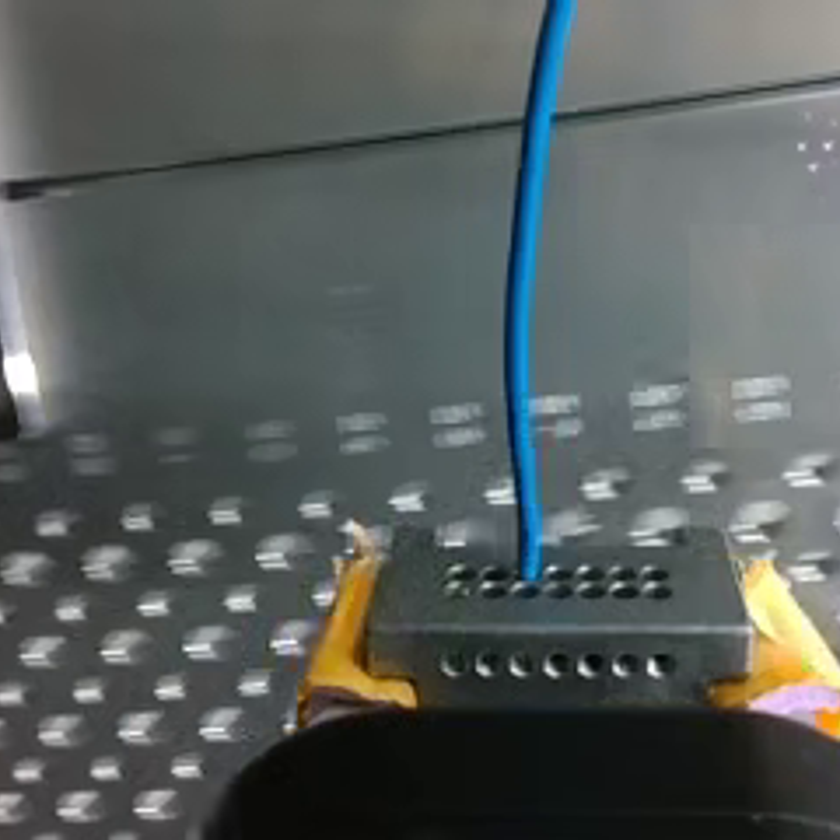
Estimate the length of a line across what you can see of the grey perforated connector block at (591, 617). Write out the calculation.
True size ≈ 4.0 cm
Edges: (372, 617), (747, 617)
Size in pixels = 747 − 372 = 375 px
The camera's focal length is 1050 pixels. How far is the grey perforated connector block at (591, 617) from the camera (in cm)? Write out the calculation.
Depth = focal length × true size / size in pixels = 1050 × 4.0 / 375 = 11.2 cm
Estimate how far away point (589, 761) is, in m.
0.077
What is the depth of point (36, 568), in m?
0.234
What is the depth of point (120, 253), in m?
0.211
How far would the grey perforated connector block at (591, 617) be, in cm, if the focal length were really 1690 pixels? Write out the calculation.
Depth = focal length × true size / size in pixels = 1690 × 4.0 / 375 = 18.0 cm
